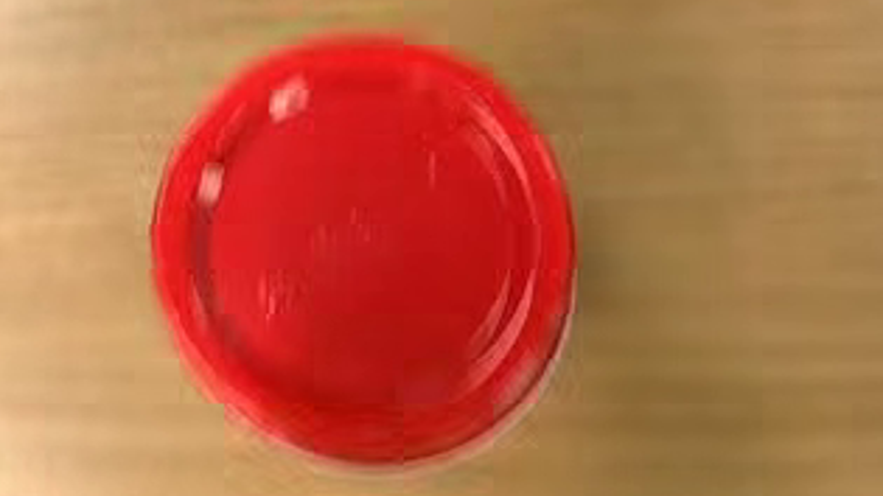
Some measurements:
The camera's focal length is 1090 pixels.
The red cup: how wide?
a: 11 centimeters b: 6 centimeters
b
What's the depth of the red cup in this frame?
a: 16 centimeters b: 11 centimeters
a
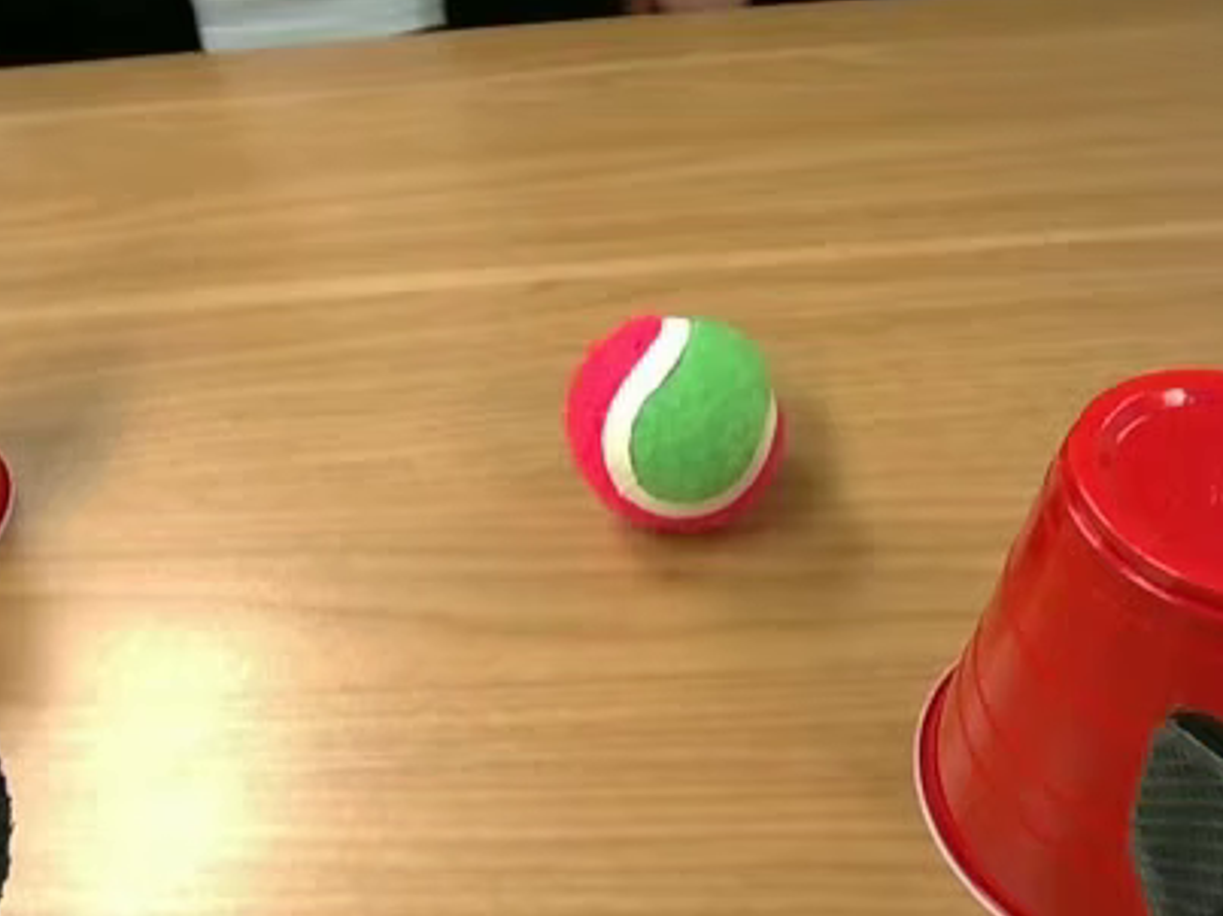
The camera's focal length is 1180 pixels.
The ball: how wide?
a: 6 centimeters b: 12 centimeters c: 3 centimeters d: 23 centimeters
a
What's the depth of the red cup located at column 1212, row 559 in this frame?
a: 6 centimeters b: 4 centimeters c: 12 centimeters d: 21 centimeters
d
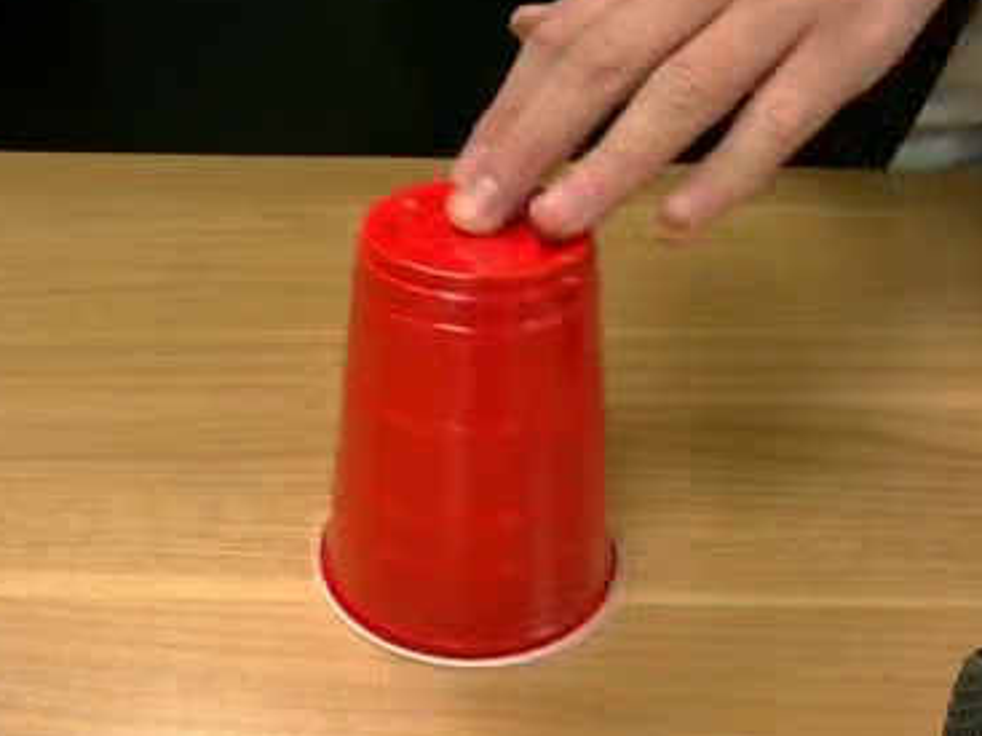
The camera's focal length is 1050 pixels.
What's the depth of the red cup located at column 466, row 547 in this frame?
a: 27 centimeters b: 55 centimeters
a
